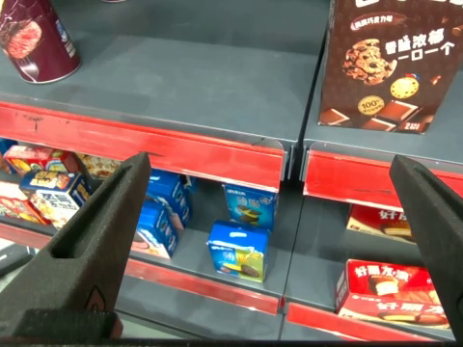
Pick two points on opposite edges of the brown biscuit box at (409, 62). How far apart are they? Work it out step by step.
Actual size ≈ 9.7 cm
Opposite edges: (326, 54), (458, 67)
Size in pixels = √((458 − 326)² + (67 − 54)²) = 133 px
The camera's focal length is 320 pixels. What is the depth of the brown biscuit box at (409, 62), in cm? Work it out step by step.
Distance = focal length × actual size ÷ size in pixels = 320 × 9.7 ÷ 133 = 23.3 cm
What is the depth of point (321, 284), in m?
0.612
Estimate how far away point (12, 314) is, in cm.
6.2
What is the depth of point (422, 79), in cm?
23.8
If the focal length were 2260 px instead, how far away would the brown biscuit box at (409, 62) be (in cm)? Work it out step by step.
Distance = focal length × actual size ÷ size in pixels = 2260 × 9.7 ÷ 133 = 164.8 cm
